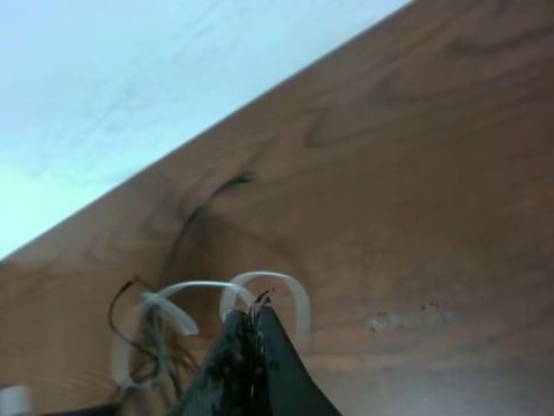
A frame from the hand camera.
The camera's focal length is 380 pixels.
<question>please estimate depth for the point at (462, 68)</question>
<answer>37cm</answer>
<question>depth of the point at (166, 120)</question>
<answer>51cm</answer>
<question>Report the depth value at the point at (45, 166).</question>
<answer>55cm</answer>
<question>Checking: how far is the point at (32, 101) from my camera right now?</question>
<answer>41cm</answer>
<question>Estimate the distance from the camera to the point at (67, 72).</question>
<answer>38cm</answer>
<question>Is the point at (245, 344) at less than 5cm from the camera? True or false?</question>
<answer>false</answer>
